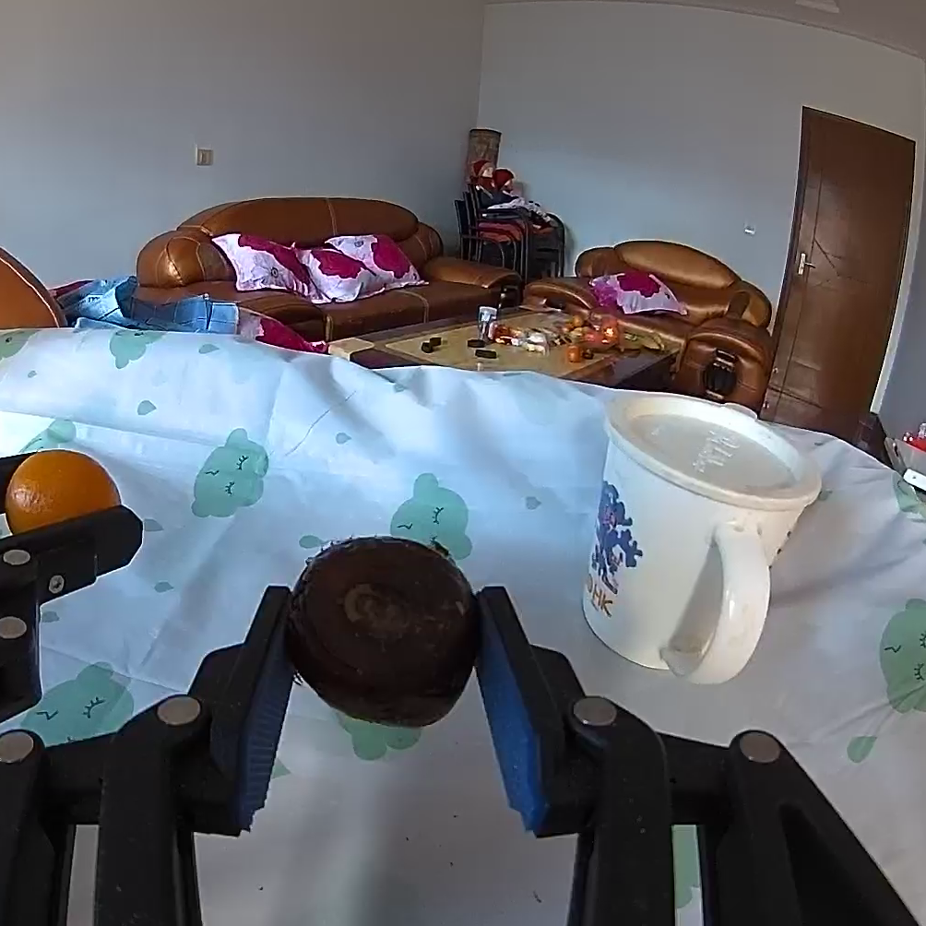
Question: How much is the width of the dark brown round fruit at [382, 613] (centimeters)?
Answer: Roughly 3.7 centimeters.

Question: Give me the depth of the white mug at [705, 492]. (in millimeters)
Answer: Roughly 170 millimeters.

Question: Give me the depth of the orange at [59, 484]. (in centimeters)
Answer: Roughly 14.8 centimeters.

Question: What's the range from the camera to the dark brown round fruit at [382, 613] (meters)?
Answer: Roughly 0.105 meters.

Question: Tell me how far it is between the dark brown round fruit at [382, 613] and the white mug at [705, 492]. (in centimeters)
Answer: Roughly 12.8 centimeters.

